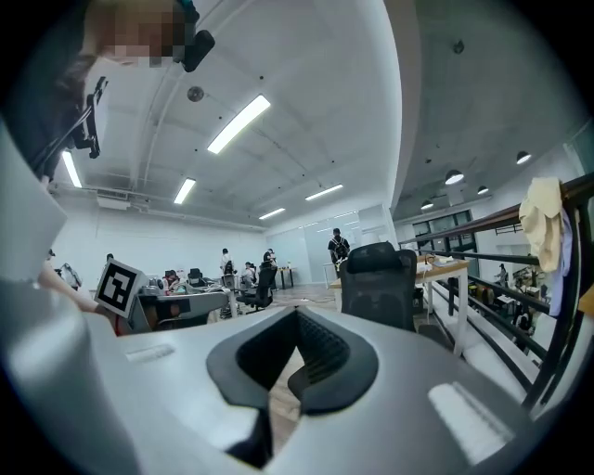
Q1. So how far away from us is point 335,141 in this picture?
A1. The camera is separated from point 335,141 by 3.11 meters.

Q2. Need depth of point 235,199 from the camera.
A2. The estimated depth of point 235,199 from the camera is 5.24 meters.

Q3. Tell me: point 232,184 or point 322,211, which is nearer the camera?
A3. Between point 232,184 and point 322,211, the lens is nearest to point 232,184.

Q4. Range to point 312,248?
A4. Along the camera's viewing axis, point 312,248 is 5.32 meters out.

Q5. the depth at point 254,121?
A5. Point 254,121 appears at a camera distance of 2.26 meters.

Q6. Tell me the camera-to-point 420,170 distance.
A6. The distance from the camera to point 420,170 is 3.59 meters.

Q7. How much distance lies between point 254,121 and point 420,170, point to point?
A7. The 3D distance between point 254,121 and point 420,170 comes to 5.20 meters.

